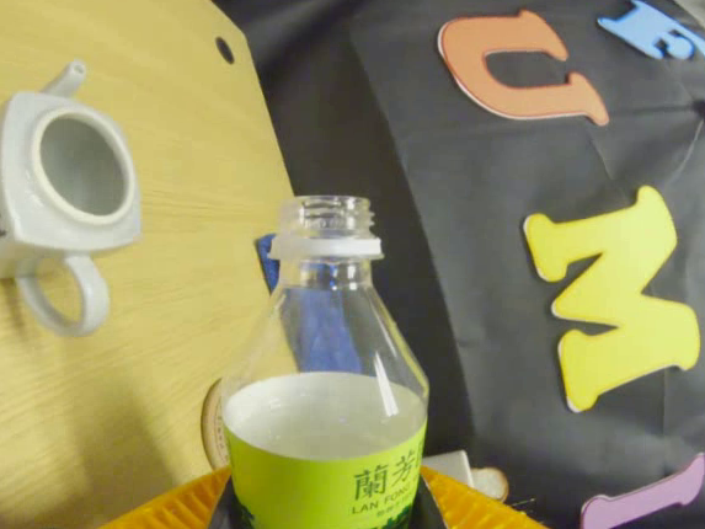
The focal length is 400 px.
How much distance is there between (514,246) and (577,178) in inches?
7.69

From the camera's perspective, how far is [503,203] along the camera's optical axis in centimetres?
60.7

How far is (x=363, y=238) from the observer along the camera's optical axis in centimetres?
10.2

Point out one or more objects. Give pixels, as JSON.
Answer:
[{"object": "water bottle", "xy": [326, 423]}]

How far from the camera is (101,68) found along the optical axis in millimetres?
250

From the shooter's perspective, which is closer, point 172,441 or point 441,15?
point 172,441

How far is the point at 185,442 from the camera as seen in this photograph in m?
0.22

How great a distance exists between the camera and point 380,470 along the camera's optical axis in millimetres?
84

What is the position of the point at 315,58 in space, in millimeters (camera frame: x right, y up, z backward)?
(-67, 463, -681)

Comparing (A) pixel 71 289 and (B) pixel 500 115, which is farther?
(B) pixel 500 115

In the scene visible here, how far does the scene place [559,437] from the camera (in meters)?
0.53

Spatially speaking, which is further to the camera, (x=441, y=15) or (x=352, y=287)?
(x=441, y=15)

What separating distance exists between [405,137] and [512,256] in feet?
0.93

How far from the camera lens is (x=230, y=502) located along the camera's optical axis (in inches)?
3.81

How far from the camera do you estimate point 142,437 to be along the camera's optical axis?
184 millimetres

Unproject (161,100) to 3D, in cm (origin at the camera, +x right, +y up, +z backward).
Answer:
(-19.4, 20.0, -34.6)

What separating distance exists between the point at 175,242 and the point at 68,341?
0.15 metres

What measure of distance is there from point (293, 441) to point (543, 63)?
33.98 inches
